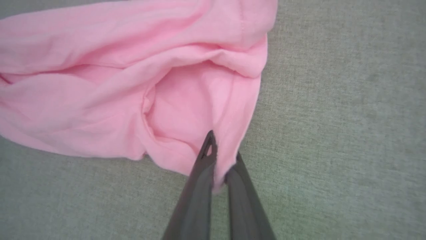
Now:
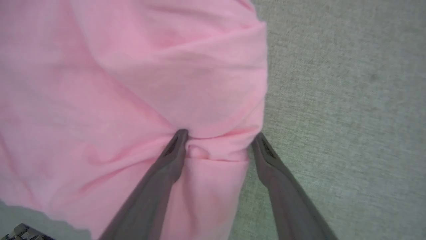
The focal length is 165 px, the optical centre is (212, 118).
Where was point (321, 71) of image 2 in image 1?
[276, 227]
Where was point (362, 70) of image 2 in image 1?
[316, 228]
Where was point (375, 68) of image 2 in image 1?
[329, 226]
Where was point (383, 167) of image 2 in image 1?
out of view
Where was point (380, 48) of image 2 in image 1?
[334, 205]
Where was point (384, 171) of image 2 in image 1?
out of view
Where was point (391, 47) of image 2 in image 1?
[346, 204]
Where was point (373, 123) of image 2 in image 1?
out of view
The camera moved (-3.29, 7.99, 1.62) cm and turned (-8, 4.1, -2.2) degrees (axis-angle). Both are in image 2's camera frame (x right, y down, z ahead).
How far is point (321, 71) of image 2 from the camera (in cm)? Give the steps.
Same point in image 1: (276, 227)
Lens distortion: small
Without the rotation = (276, 227) rotated by (8, -4.1, 2.2) degrees = (255, 196)
Parallax in y = 196 - 71 = 125 px
Pixels from centre = 196 - 118 = 78 px
Depth = (focal length * move down - pixels from centre * move ahead) / parallax = (165 * 7.99 - 78 * 1.62) / 125 = (1318.35 - 126.36) / 125 = 1191.99 / 125 = 9.5 cm
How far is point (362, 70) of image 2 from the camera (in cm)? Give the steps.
Same point in image 1: (316, 228)
Lens distortion: too large to triangulate
Depth by eye: about 9.0 cm
